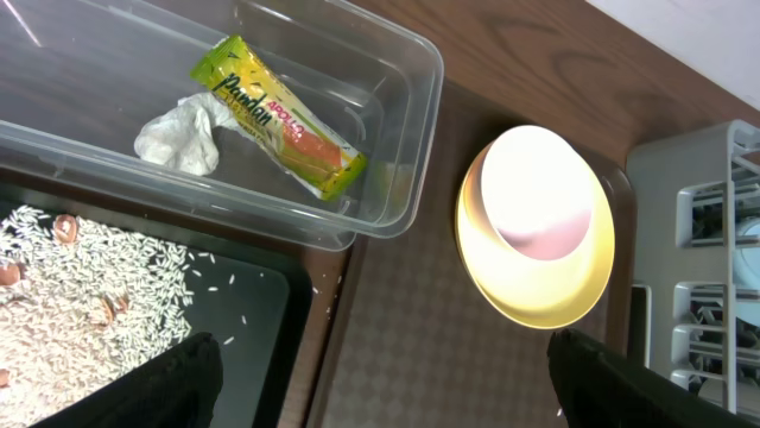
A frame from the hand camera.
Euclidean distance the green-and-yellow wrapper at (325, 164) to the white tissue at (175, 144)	10.5 centimetres
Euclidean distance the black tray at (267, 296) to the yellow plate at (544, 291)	25.8 centimetres
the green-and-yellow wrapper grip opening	4.3 centimetres
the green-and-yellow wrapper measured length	13.4 centimetres
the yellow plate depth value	37.3 centimetres
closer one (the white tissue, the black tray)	the white tissue
